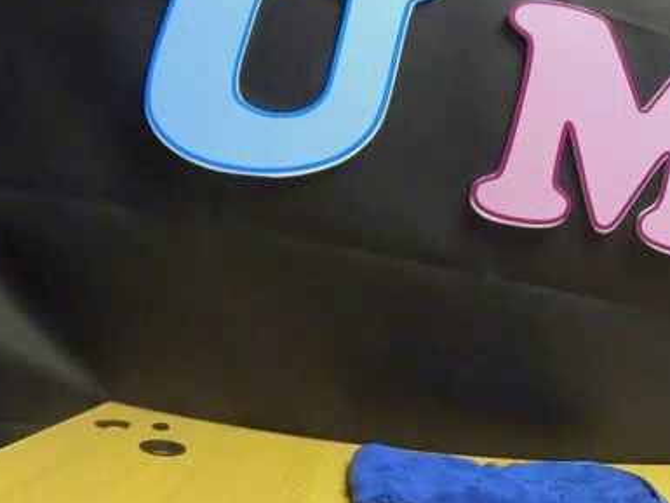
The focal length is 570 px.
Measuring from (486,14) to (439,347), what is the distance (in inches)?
18.10

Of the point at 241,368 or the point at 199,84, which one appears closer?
the point at 199,84

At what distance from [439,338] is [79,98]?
1.809 feet

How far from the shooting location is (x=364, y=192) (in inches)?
24.49

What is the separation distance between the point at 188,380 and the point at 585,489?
0.496 m

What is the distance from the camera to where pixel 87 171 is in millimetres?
622

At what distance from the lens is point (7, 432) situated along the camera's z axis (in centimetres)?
61.5

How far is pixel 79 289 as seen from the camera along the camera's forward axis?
2.140 feet

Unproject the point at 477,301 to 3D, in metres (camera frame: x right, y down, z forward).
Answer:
(0.164, 0.065, 0.623)

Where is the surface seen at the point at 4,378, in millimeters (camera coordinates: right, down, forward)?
(-449, 166, 629)

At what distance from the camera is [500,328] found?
0.624 m

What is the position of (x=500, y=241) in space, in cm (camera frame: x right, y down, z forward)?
(18.7, -1.5, 61.4)

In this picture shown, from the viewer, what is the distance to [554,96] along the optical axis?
595 mm

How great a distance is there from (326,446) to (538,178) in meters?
0.451

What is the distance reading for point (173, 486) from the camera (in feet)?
1.590

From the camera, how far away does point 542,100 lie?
596 mm

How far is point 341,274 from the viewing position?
63.5 cm

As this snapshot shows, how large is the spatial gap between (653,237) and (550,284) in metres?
0.147

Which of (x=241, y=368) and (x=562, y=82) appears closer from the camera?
(x=562, y=82)

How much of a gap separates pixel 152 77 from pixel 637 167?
585 millimetres
